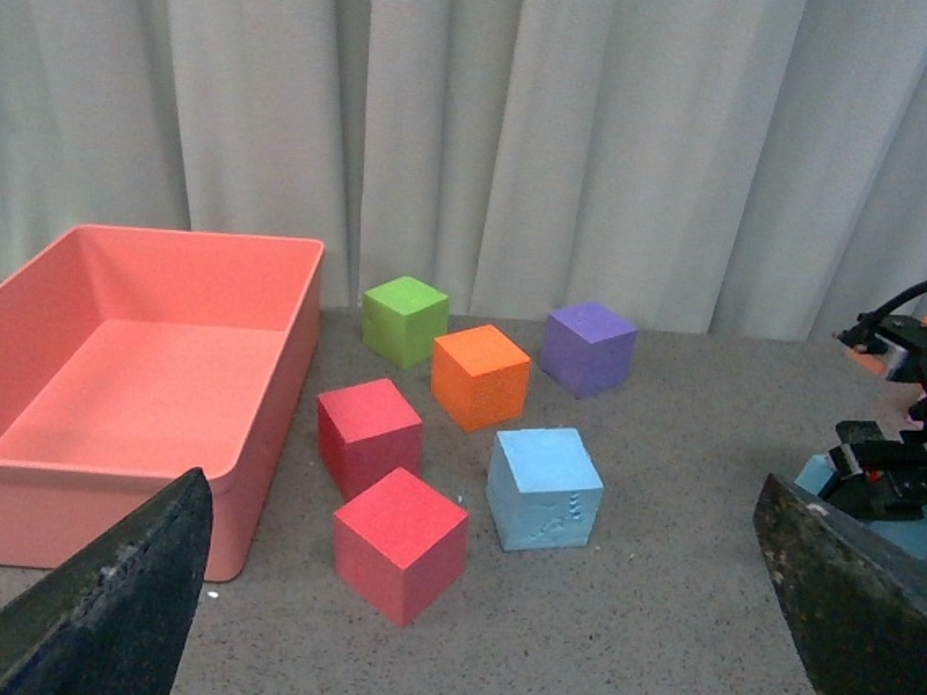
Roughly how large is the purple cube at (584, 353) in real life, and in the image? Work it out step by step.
Physical size ≈ 9.1 cm
Endpoints: (575, 395), (597, 304)
Size in the image = sqrt((597 - 575)^2 + (395 - 304)^2) = 94 px
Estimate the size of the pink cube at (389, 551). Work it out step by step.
Physical size ≈ 8.0 cm
Endpoints: (353, 588), (443, 498)
Size in the image = sqrt((443 - 353)^2 + (588 - 498)^2) = 127 px
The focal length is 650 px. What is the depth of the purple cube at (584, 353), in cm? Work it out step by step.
Depth = focal length * physical size / size in the image = 650 * 9.1 / 94 = 62.9 cm
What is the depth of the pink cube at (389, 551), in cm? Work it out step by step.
Depth = focal length * physical size / size in the image = 650 * 8.0 / 127 = 40.9 cm
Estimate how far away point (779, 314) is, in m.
0.710
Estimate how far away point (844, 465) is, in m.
0.384
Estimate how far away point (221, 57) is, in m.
0.591
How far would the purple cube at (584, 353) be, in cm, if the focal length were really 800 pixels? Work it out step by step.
Depth = focal length * physical size / size in the image = 800 * 9.1 / 94 = 77.4 cm
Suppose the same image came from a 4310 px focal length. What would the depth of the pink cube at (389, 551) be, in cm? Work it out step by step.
Depth = focal length * physical size / size in the image = 4310 * 8.0 / 127 = 271.5 cm
